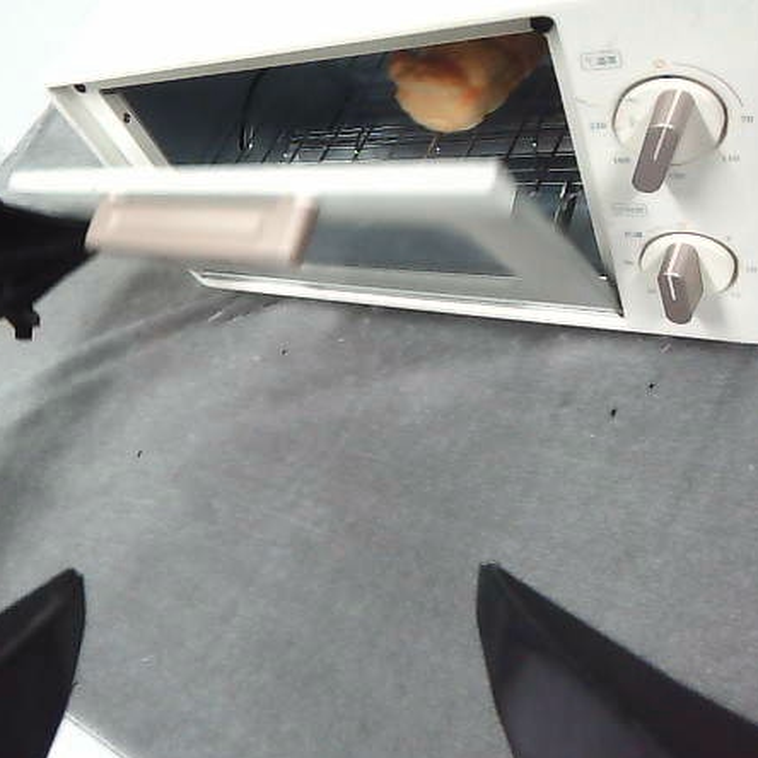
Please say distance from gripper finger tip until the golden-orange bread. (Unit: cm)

30.5 cm

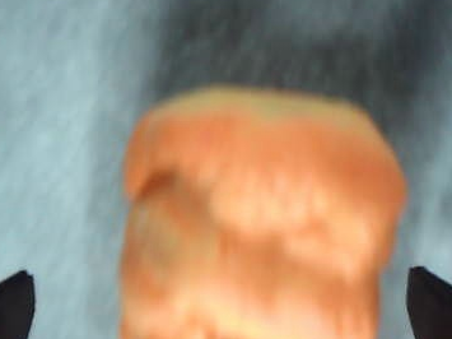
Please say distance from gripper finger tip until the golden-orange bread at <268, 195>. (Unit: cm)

3.1 cm

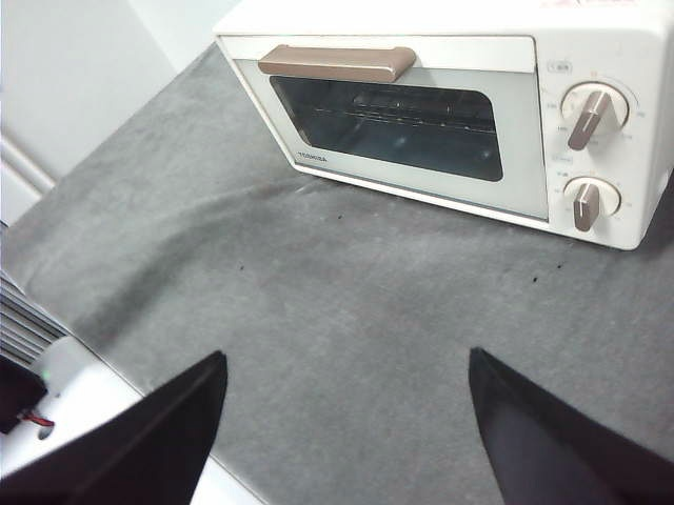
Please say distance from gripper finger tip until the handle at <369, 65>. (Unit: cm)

25.4 cm

